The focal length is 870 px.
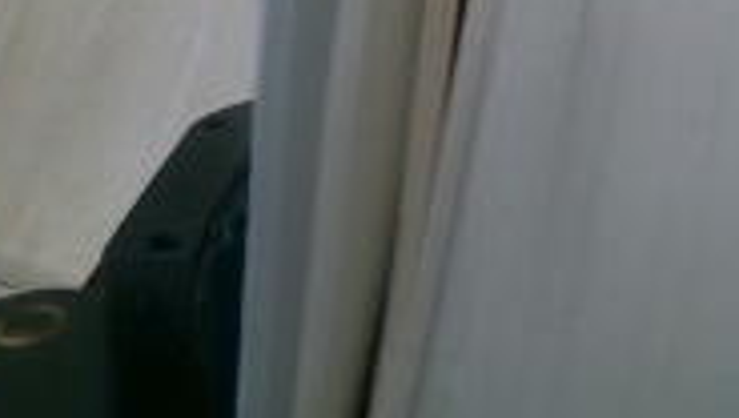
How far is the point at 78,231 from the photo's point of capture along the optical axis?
28.5cm

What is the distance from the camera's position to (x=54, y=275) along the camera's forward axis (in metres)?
0.28

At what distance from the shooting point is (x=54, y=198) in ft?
0.94

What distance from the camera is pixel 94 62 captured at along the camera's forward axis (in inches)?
11.37

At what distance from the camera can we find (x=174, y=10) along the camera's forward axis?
0.950ft
